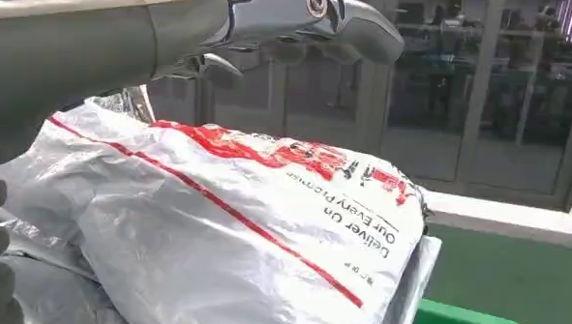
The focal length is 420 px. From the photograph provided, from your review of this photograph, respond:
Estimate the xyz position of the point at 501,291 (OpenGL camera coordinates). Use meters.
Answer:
(0.304, -0.183, -0.593)

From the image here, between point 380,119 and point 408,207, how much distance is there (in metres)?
2.85

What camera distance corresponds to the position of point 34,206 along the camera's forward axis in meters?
0.29

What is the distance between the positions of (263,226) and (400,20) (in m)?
2.95

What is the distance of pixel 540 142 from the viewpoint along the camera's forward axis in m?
2.87

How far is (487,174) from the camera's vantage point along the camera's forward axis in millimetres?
3002

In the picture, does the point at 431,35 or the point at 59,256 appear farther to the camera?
the point at 431,35

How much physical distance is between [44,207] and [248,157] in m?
0.15

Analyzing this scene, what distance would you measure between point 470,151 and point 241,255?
10.044 feet

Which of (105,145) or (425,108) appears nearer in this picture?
(105,145)

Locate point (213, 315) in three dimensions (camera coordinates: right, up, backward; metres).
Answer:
(-0.037, -0.078, -0.214)

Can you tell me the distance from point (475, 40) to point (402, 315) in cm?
296.1

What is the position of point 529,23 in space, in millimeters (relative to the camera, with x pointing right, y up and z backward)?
(1565, 889, -2690)

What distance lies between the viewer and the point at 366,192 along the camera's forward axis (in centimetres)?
27.3

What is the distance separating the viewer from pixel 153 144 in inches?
10.38

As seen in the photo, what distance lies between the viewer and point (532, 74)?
109.13 inches

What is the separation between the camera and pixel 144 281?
23.0 cm

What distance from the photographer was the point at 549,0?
103.42 inches

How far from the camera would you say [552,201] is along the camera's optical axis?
114.94 inches

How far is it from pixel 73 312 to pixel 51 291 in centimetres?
2.5

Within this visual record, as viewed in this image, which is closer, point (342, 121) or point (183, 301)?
point (183, 301)
